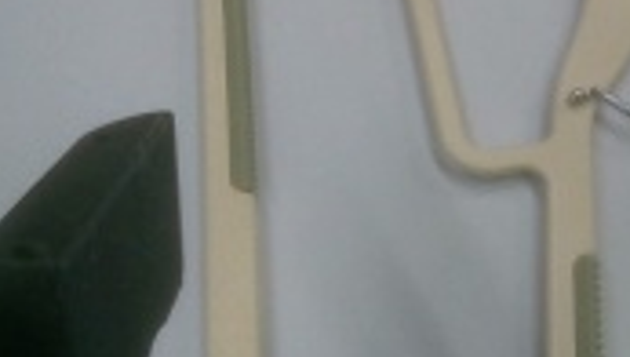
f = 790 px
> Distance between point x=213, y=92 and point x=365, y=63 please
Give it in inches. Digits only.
1.6
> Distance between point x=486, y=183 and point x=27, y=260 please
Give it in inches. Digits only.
5.2
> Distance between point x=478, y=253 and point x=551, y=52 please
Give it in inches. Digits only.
2.3
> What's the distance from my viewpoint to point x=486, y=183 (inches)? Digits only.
7.3
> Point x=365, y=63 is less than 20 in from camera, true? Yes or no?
yes
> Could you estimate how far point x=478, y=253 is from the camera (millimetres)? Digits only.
179
